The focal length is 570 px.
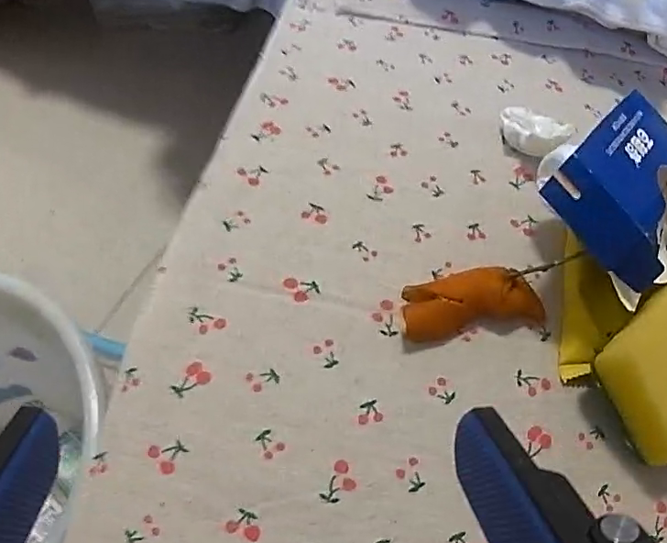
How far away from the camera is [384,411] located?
23.1cm

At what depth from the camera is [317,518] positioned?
0.204m

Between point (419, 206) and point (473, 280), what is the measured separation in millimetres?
60

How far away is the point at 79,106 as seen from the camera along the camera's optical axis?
789mm

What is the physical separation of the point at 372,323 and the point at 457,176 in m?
0.107

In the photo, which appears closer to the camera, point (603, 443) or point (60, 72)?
point (603, 443)

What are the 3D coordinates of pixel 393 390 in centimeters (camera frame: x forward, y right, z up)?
(23.6, 2.6, -5.0)

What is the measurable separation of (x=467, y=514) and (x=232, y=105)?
71.5 cm

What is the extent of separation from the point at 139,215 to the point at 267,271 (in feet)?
1.519

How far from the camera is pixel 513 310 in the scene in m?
0.252

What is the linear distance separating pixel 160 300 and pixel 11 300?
0.088 m

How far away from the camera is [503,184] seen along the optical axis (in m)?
0.309

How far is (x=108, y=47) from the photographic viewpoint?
882 mm

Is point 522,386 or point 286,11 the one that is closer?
point 522,386

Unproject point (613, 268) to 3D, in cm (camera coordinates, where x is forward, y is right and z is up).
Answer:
(21.7, 11.8, 0.1)

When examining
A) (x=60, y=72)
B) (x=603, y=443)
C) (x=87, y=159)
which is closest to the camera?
(x=603, y=443)

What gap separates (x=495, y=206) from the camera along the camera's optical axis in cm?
29.9

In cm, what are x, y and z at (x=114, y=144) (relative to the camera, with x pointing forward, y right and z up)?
(74.3, -30.6, 18.1)

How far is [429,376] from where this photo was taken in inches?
9.50

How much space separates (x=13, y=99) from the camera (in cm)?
80.0

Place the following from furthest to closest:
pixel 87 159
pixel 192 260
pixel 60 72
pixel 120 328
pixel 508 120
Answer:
pixel 60 72, pixel 87 159, pixel 120 328, pixel 508 120, pixel 192 260

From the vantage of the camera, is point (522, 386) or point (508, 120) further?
point (508, 120)
